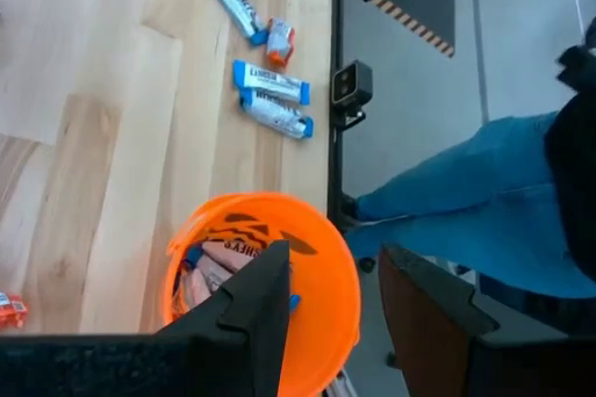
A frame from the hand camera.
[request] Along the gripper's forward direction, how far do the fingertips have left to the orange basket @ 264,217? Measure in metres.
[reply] 0.191 metres
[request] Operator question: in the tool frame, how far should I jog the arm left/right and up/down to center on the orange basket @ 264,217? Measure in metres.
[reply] left: 0.042 metres, then down: 0.072 metres
